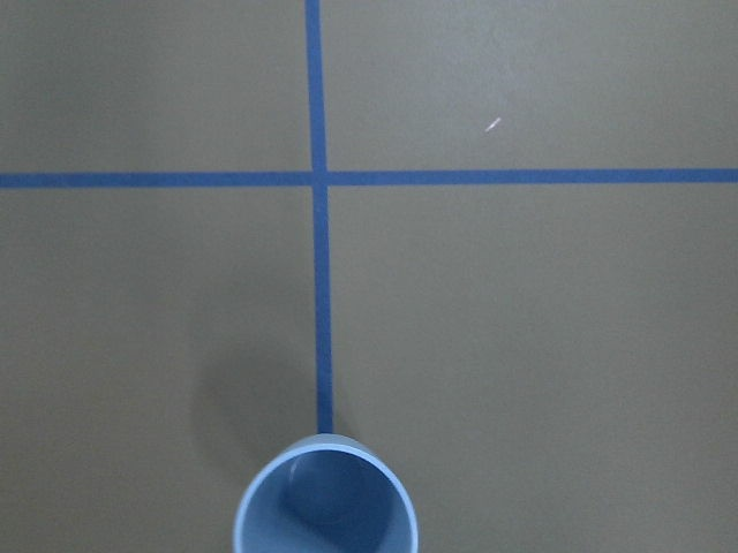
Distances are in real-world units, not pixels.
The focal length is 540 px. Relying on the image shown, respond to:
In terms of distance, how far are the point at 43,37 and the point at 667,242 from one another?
1.329 ft

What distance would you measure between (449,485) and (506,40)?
0.909ft

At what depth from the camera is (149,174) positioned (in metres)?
0.322

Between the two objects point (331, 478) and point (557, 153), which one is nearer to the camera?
point (331, 478)

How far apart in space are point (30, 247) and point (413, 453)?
0.255 meters

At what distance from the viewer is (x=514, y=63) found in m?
0.340

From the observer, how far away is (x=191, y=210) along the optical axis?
32.1cm

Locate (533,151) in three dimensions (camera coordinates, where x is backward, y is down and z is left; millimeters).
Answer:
(-335, -80, -102)

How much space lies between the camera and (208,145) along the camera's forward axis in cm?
32.5

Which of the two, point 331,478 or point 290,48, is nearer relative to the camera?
point 331,478

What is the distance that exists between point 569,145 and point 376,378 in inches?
7.41

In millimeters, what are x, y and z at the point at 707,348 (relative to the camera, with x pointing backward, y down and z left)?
(-329, 42, -208)

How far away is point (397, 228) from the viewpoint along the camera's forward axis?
32.6cm

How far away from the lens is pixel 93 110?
0.324 m

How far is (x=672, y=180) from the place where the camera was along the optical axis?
338 mm

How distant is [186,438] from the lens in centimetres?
30.8

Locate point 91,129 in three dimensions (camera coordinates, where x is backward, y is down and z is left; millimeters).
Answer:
(-322, -90, 167)

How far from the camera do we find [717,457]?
324 mm

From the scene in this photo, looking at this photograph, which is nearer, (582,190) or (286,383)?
(286,383)

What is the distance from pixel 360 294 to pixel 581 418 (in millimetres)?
152

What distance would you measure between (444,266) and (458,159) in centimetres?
6.8
